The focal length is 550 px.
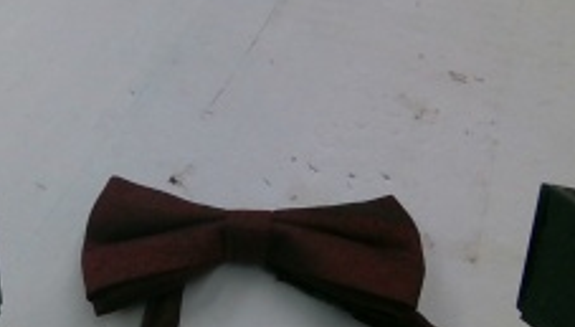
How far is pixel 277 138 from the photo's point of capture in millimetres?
251

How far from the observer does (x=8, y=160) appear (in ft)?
0.763

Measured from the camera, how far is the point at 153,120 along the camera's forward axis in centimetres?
25.3

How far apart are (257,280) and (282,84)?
0.106 metres

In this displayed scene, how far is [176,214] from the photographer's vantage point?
20.0 centimetres

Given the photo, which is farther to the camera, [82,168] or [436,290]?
[82,168]

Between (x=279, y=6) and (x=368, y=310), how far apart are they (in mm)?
184

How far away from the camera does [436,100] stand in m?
0.273

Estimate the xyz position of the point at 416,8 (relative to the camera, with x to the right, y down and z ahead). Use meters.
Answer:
(0.069, -0.085, 0.317)

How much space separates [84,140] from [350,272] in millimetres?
134

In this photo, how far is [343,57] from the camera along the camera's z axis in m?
0.288

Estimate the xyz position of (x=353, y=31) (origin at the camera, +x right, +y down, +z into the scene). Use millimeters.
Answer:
(33, -70, 301)

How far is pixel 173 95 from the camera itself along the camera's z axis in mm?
264

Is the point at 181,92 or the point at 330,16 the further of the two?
the point at 330,16

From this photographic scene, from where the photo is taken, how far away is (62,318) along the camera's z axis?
0.626 feet

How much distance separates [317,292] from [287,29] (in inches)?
6.01

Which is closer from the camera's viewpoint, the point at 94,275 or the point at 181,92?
the point at 94,275
